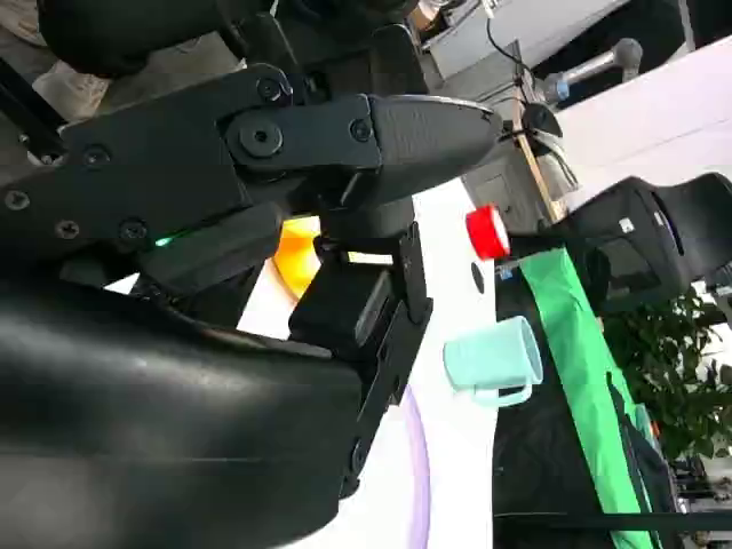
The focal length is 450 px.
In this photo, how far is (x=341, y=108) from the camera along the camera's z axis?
0.071 meters
